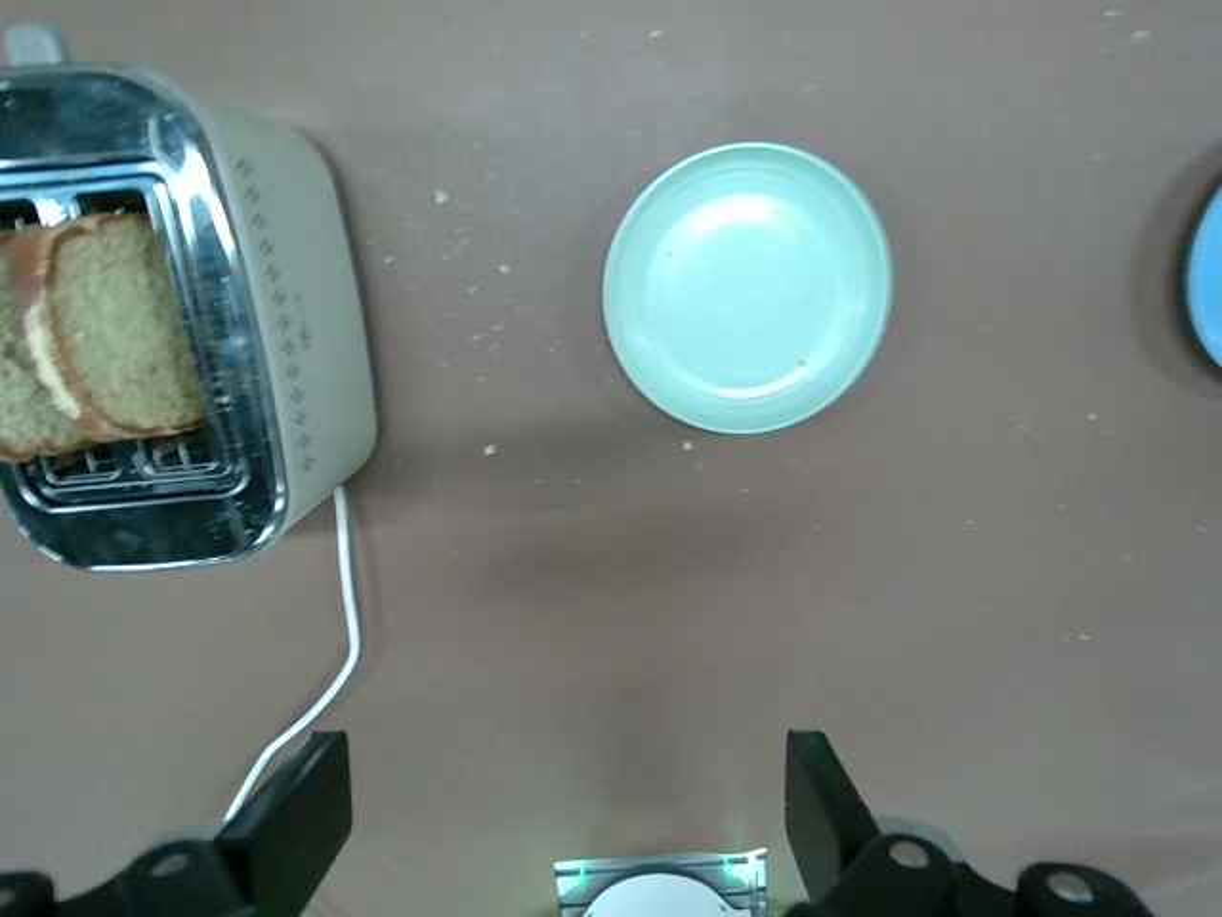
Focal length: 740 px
**Question:** Should a rope on the toaster be pulled rightwards to centre it in the frame?
**Answer:** yes

**Question:** If a curtain were drawn across the photo starting from the left edge, would the toaster be hidden before the centre is?
**Answer:** yes

